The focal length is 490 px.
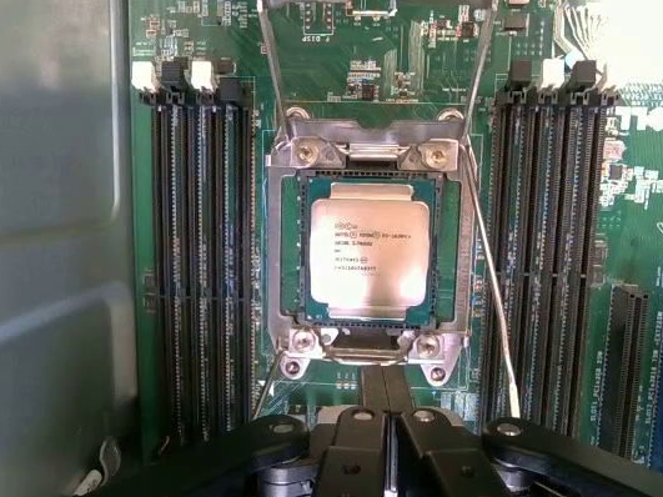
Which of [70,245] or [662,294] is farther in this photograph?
[662,294]

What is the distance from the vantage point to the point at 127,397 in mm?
199

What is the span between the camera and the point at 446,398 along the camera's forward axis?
189mm

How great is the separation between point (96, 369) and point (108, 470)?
1.49 inches

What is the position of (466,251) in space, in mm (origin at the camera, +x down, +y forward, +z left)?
(1, 178, -49)

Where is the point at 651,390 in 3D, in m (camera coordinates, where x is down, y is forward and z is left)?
(0.054, 0.183, -0.121)

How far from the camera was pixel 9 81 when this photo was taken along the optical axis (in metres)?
0.126

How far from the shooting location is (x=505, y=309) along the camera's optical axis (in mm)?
179

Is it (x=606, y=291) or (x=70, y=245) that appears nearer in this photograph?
(x=70, y=245)

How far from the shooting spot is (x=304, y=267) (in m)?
0.180

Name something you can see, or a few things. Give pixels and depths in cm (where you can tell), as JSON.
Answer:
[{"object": "thin wire lever", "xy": [491, 275]}, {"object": "green motherboard", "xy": [190, 10], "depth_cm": 17.7}]

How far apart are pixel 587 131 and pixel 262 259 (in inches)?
4.90

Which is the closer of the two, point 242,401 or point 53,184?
point 53,184

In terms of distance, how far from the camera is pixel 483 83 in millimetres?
172

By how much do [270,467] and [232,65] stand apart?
5.43 inches

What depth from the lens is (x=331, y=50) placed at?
0.573 ft

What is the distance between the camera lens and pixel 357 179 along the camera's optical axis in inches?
6.83

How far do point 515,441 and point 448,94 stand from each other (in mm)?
120
